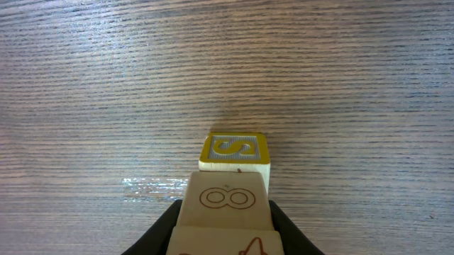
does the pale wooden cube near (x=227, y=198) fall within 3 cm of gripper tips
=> yes
